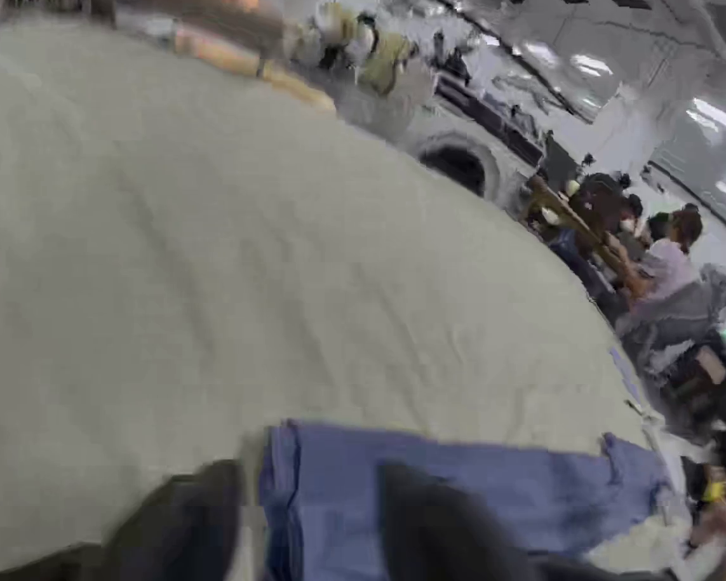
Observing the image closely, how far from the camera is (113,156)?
27.9 cm

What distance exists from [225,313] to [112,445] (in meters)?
0.121

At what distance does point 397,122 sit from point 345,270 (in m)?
1.227

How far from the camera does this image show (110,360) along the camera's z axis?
0.165m

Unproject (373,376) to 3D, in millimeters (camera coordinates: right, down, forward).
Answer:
(9, 68, 283)

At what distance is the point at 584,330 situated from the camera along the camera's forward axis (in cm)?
81.6

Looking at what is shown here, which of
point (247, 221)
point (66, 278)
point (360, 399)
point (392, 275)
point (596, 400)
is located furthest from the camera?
point (596, 400)

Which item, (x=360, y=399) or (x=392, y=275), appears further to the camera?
(x=392, y=275)

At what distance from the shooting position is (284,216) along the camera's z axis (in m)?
0.372

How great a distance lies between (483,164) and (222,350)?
1.445m

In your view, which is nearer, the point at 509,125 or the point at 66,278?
the point at 66,278

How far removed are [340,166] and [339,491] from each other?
52.4cm

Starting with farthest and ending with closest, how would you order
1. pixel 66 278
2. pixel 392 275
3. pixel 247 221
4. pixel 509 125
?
pixel 509 125 > pixel 392 275 > pixel 247 221 > pixel 66 278

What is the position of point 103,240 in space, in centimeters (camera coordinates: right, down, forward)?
(-18.4, -3.9, 21.3)

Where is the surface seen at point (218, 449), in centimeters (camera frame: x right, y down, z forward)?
(-7.6, 8.6, 17.2)

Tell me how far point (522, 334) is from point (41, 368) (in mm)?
573

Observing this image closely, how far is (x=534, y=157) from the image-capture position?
1.393 meters

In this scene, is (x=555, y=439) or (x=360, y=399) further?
(x=555, y=439)

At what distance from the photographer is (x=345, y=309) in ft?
1.051

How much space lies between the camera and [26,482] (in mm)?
96

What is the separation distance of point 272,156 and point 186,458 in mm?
419

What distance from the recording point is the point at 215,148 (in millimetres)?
397

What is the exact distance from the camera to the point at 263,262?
30.0 cm
